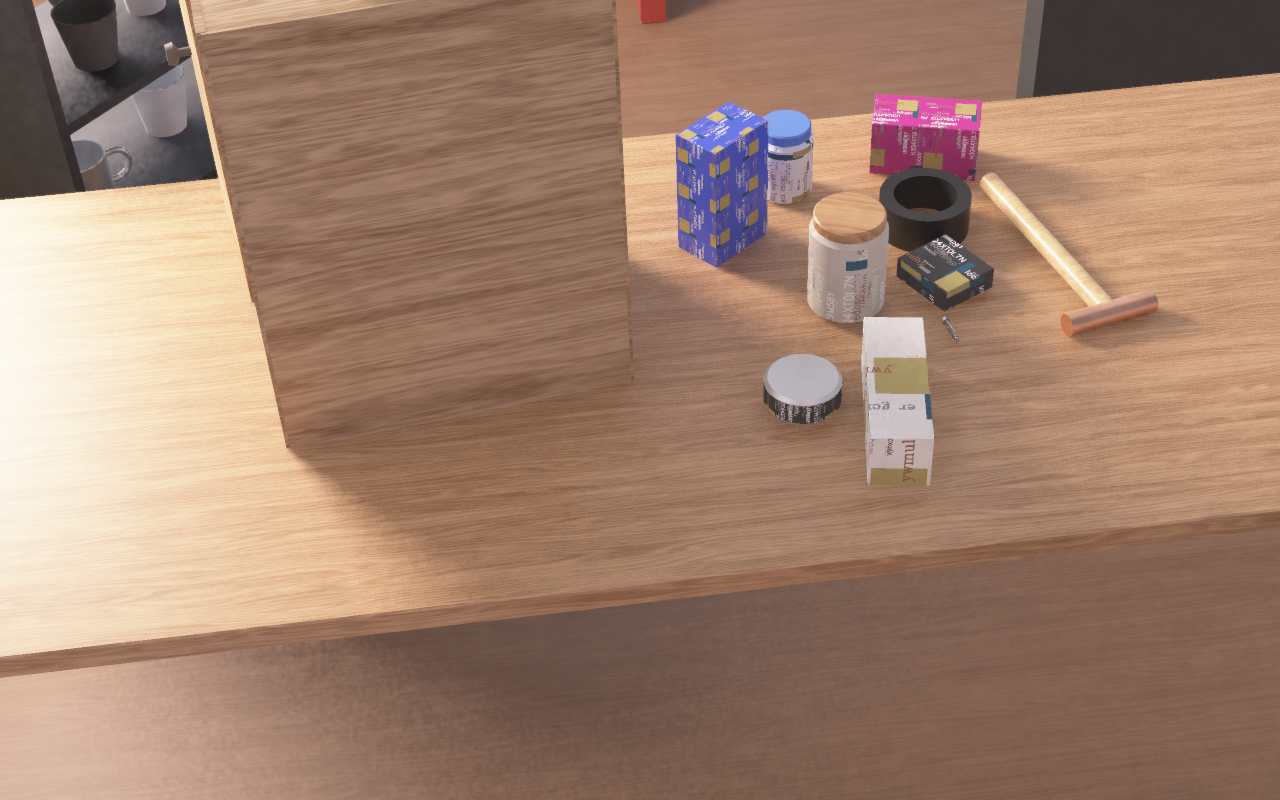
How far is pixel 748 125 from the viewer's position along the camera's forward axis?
2170 mm

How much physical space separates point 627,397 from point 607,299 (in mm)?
125

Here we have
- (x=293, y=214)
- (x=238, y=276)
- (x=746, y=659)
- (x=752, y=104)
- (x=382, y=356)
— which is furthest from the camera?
(x=752, y=104)

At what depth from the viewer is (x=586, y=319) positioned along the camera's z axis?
2.02m

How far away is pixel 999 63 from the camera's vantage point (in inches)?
161.76

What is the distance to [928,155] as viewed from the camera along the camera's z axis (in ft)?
7.67

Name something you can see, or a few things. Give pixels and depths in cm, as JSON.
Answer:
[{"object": "hammer", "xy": [1069, 269], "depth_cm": 217.6}, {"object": "jar", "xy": [789, 156], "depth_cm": 227.5}]

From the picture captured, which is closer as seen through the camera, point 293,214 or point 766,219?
point 293,214

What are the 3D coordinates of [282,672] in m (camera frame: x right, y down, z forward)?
(-0.548, 0.418, 2.887)

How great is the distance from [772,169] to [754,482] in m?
0.49

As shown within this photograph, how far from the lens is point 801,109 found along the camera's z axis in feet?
13.12

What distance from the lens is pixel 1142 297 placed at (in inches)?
83.79

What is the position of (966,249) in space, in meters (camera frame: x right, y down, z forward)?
(0.382, -0.176, 2.201)

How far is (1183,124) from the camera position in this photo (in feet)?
7.97

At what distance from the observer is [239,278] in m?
2.25

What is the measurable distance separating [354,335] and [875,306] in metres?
0.60

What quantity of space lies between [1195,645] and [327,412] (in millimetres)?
1501

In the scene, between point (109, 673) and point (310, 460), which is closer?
point (310, 460)
